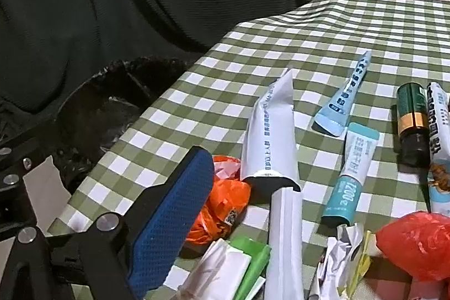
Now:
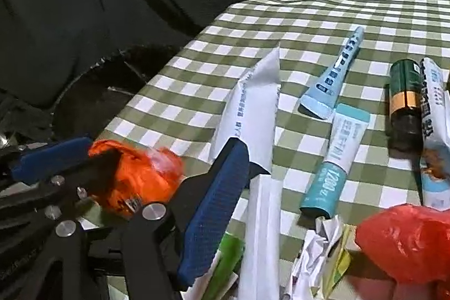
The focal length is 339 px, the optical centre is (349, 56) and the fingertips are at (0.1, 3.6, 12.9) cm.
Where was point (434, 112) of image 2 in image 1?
[441, 131]
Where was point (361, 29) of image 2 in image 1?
[368, 53]
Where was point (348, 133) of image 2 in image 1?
[361, 149]
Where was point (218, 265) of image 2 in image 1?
[247, 271]
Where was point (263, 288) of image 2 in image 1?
[289, 290]
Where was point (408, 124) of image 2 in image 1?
[416, 142]
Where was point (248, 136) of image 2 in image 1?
[275, 153]
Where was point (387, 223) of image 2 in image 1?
[408, 227]
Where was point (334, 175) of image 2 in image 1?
[352, 187]
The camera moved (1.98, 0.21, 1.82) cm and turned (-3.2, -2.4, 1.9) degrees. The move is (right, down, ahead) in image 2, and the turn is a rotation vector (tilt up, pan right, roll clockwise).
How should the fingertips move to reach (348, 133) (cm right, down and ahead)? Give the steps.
Match in image 1: (361, 149)
Lens distortion: small
Corrected for the turn = (361, 149) rotated by (3.2, 2.4, -1.9) degrees = (378, 128)
Shift in x = 378 − 348 = 30 px
Pixels from centre = 378 − 349 = 29 px
Depth = (focal length × move right − pixels from centre × move ahead) ÷ shift = (339 × 1.98 − 29 × 1.82) ÷ 30 = (671.22 − 52.78) ÷ 30 = 618.44 ÷ 30 = 20.6 cm
Right of the camera = (x − centre x) × depth ÷ focal length = (348 − 349) × 20.6 ÷ 339 = -0.1 cm
Down from the camera = (y − centre y) × depth ÷ focal length = (133 − 56) × 20.6 ÷ 339 = 4.7 cm
Offset = (right, down, depth) − fingertips = (-0.1, 4.7, 20.6) − (0.1, 3.6, 12.9) = (-0.2, 1.1, 7.7) cm
Between the fingers? no
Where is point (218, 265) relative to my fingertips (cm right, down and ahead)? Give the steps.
Match in image 1: (247, 271)
Lens distortion: too large to triangulate
Depth by eye ≈ 12.5 cm
Right of the camera ≈ -6.0 cm
Down from the camera ≈ 9.6 cm
Offset = (right, down, depth) − fingertips = (-6.0, 9.6, 12.5) − (0.1, 3.6, 12.9) = (-6.1, 6.0, -0.4) cm
Between the fingers? no
